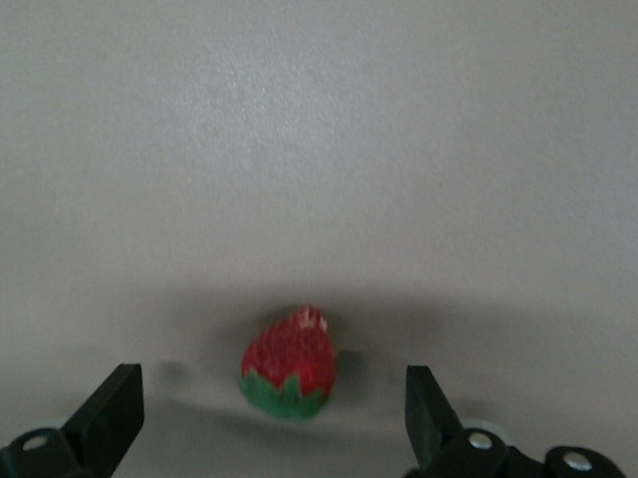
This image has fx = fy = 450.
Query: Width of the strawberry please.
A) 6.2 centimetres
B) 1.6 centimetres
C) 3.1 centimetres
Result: C) 3.1 centimetres
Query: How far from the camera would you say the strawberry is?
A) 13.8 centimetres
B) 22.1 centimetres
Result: A) 13.8 centimetres
